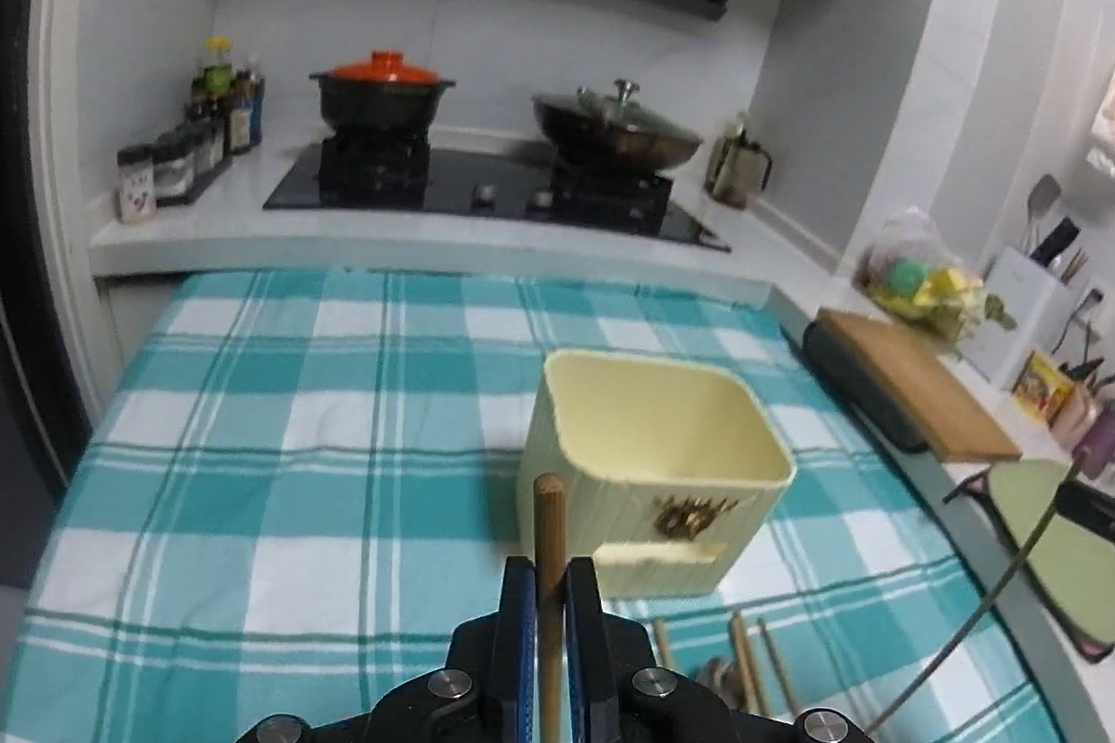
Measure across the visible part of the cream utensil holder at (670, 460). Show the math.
Actual span: about 17.5 cm
Edge pixels: (634, 597), (677, 361)
Span in pixels = sqrt((677 - 634)^2 + (597 - 361)^2) = 240 px
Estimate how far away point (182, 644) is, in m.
0.275
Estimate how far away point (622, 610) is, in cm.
37.5
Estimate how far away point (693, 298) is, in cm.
79.1
